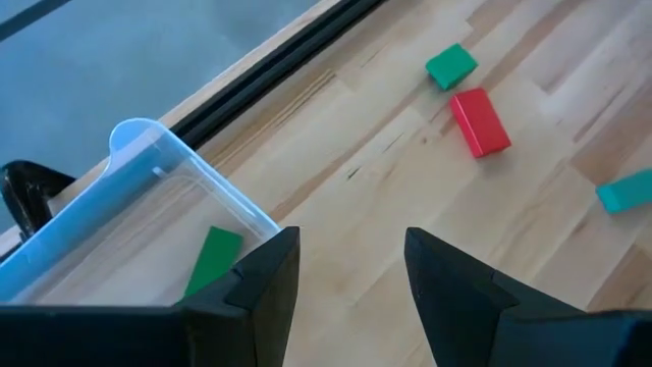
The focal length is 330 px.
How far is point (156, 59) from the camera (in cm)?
127.6
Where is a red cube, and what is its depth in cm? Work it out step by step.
Pixel: (474, 112)
Edge pixels: (465, 92), (493, 152)
Span in the image = √((493 - 465)² + (152 - 92)²) = 66 px
True span ≈ 6.0 cm
Distance from the camera = focal length × true span / span in the image = 330 × 6.0 / 66 = 30.0 cm
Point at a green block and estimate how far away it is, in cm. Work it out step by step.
Pixel: (451, 65)
Edge pixels: (435, 79), (468, 53)
Span in the image = √((468 - 435)² + (79 - 53)²) = 42 px
True span ≈ 4.0 cm
Distance from the camera = focal length × true span / span in the image = 330 × 4.0 / 42 = 31.4 cm
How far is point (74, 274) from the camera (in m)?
0.25
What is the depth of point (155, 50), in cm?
128.7
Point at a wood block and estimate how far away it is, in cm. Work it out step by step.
Pixel: (623, 194)
Edge pixels: (623, 178), (633, 206)
Span in the image = √((633 - 623)² + (206 - 178)²) = 30 px
True span ≈ 2.5 cm
Distance from the camera = focal length × true span / span in the image = 330 × 2.5 / 30 = 27.5 cm
